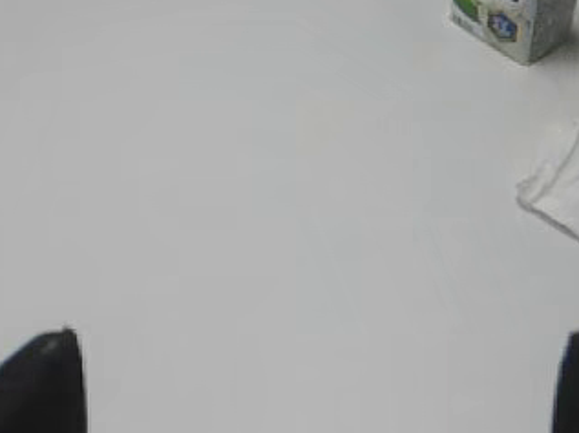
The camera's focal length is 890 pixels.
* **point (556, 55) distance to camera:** 50.7 cm
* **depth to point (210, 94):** 50.8 cm
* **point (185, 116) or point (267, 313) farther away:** Point (185, 116)
